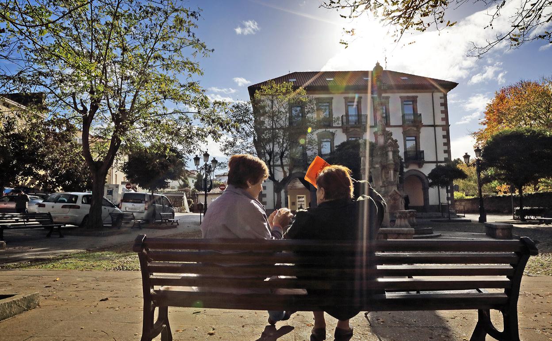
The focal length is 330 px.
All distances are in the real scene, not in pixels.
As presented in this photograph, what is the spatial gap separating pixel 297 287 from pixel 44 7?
6511 millimetres

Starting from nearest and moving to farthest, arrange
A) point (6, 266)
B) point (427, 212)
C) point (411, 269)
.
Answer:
point (411, 269), point (6, 266), point (427, 212)

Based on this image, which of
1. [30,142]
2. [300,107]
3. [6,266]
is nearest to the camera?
[6,266]

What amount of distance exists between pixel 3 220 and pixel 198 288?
9.82 metres

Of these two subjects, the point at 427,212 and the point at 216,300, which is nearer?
the point at 216,300

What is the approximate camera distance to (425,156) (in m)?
33.0

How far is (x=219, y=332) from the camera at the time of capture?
116 inches

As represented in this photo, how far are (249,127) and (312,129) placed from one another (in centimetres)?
436

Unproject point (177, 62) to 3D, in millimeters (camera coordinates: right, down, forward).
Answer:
(-3997, -4392, 13438)

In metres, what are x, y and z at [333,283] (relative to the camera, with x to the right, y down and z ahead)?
(0.36, 0.71, 2.09)

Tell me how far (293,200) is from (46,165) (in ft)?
94.0

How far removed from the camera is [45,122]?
11.6 m

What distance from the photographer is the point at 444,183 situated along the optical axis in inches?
939

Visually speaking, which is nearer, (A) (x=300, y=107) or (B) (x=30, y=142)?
(B) (x=30, y=142)

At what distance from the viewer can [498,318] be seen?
3326mm

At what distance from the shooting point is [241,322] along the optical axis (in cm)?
324

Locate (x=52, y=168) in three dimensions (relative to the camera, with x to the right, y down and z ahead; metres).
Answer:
(-18.10, -0.13, 26.84)

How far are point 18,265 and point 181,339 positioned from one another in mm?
5527

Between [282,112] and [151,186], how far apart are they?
1981 cm

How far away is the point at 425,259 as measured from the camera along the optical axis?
207 centimetres

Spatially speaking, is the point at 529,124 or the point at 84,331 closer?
the point at 84,331

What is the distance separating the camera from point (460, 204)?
152ft

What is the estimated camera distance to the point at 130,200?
1828cm
